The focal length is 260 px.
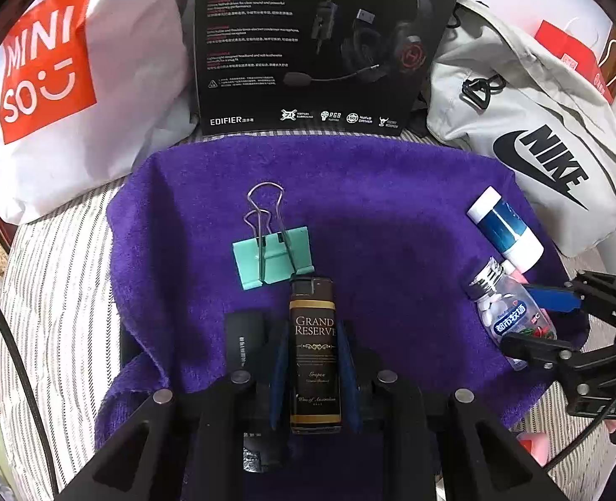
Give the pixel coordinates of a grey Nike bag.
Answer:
[542,160]

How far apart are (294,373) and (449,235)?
156 millimetres

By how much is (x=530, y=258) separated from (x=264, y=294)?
20.8 cm

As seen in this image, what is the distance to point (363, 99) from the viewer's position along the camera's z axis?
0.210 m

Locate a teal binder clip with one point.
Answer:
(274, 256)

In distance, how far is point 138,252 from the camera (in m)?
0.107

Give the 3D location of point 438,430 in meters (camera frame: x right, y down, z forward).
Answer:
(0.041, 0.056, 0.059)

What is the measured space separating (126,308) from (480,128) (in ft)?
1.064

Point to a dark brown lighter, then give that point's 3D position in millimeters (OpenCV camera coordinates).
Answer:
(315, 361), at (3, 49, 107)

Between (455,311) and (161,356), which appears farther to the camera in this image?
(455,311)

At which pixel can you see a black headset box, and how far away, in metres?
(316, 47), 0.158 metres

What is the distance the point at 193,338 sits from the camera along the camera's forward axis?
0.117 m

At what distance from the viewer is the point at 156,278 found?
110 mm

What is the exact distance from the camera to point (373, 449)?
0.323 feet

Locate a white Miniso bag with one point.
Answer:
(49,68)

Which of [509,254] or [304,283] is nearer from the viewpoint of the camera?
[304,283]

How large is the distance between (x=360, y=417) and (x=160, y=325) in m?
0.092

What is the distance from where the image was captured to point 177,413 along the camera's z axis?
0.198ft

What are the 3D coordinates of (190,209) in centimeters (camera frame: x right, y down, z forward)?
(-7.4, -2.7, 15.0)

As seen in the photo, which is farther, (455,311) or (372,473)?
(455,311)

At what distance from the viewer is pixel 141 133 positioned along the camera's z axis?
152mm

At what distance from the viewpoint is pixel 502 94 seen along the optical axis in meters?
0.173

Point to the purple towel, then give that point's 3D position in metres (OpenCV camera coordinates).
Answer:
(379, 223), at (0.050, -0.019, 0.175)
